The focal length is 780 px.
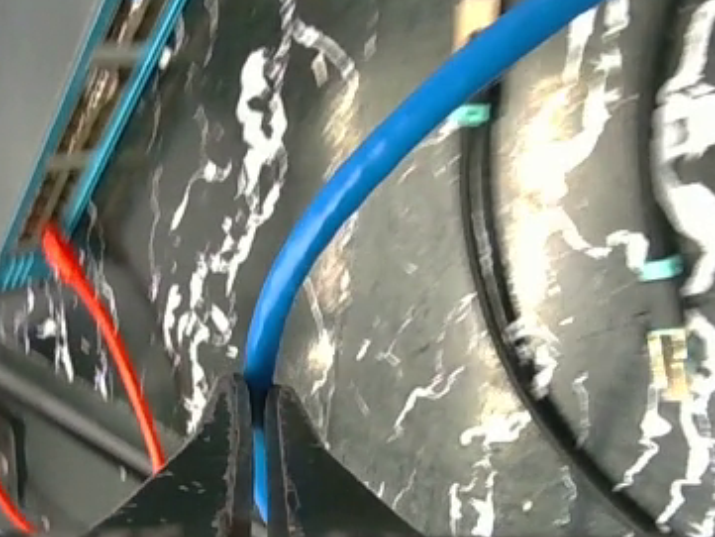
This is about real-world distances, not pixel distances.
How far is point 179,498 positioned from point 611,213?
0.203 m

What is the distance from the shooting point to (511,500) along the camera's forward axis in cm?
29.8

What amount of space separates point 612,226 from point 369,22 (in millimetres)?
115

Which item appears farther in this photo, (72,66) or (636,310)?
(72,66)

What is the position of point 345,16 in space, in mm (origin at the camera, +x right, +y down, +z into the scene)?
(-5, -95, 297)

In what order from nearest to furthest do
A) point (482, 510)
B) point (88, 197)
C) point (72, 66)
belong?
1. point (482, 510)
2. point (72, 66)
3. point (88, 197)

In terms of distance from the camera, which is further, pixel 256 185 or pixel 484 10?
pixel 256 185

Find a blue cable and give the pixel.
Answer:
[424,123]

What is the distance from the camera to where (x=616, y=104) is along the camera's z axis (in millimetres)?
248

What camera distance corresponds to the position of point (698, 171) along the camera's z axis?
0.783 feet

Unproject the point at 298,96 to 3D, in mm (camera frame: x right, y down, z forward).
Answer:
(-25, -70, 317)

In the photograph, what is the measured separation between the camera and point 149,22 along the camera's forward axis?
339 mm

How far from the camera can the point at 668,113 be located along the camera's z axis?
24.0 centimetres

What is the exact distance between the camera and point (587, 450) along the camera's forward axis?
27.7 cm

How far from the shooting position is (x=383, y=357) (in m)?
0.319

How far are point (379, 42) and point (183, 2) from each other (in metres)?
0.104

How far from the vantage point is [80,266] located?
406mm

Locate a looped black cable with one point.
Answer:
(579, 458)

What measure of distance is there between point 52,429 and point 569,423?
34.3cm
